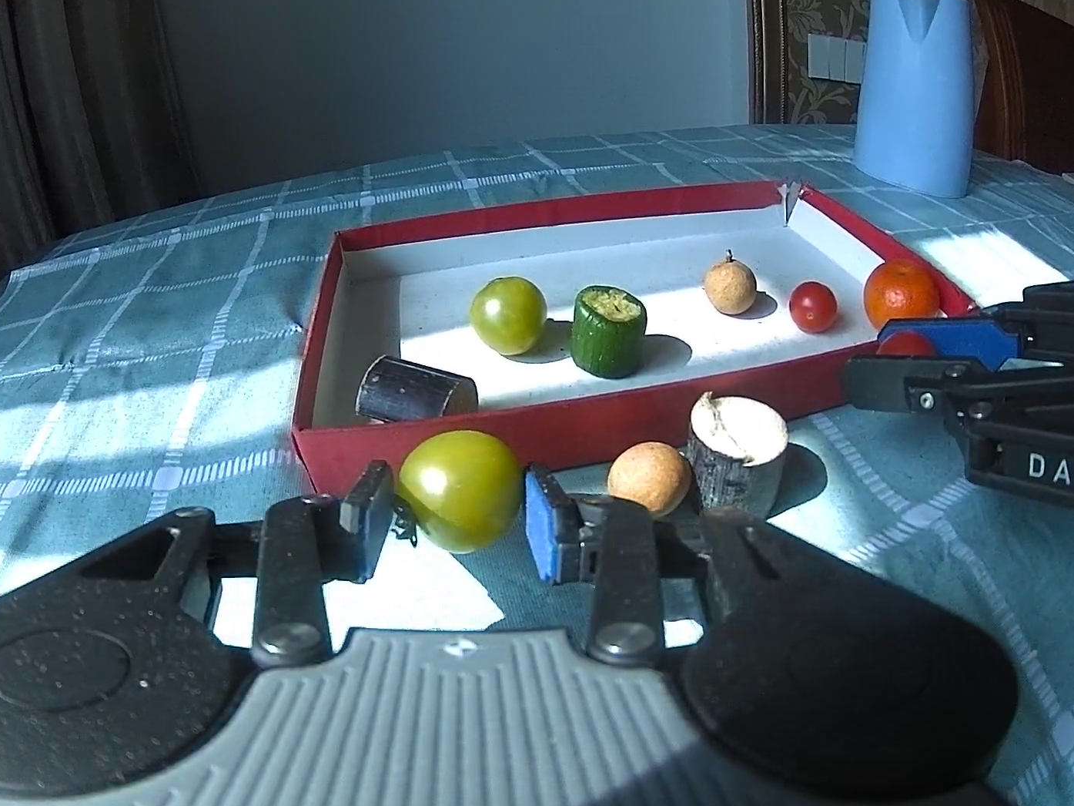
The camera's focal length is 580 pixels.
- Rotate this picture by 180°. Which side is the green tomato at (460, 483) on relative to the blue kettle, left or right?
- right
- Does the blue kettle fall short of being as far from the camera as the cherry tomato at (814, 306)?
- no
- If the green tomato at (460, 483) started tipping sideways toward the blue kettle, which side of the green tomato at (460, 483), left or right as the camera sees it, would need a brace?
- right
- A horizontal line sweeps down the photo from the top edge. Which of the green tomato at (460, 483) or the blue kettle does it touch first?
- the blue kettle
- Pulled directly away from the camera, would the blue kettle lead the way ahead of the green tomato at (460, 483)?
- yes
